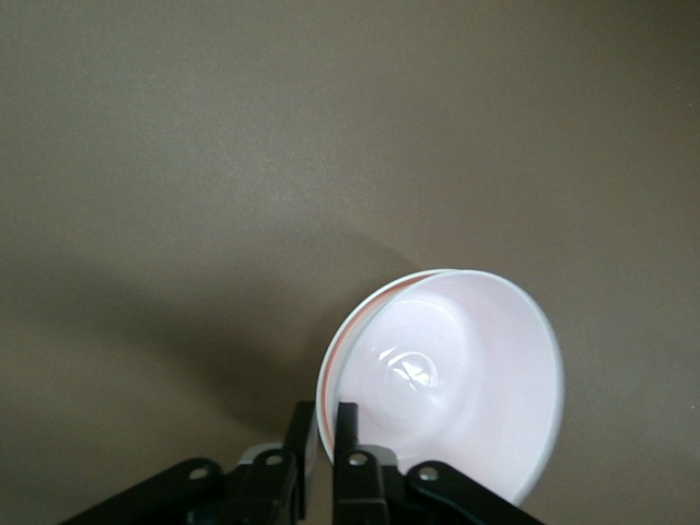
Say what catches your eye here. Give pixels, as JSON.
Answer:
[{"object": "white bowl", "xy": [331, 366]}]

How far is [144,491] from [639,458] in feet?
1.005

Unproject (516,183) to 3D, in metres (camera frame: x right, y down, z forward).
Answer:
(0.096, -0.050, 0.249)

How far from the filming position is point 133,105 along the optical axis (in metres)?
0.207

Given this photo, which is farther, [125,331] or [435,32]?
[435,32]

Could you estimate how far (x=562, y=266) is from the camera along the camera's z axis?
0.259m

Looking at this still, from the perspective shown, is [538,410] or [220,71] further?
[220,71]

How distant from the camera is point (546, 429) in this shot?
0.615 feet

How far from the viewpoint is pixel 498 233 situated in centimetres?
24.9

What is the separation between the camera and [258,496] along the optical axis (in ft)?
0.315

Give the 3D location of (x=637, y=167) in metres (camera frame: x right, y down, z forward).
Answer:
(0.179, -0.063, 0.265)

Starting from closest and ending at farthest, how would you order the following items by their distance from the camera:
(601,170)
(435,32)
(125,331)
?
(125,331), (435,32), (601,170)

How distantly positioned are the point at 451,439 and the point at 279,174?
159mm

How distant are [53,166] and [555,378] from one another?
0.253 metres

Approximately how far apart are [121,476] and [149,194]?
14.5cm

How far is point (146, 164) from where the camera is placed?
210 mm

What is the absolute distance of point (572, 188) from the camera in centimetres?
25.7

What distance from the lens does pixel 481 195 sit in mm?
246
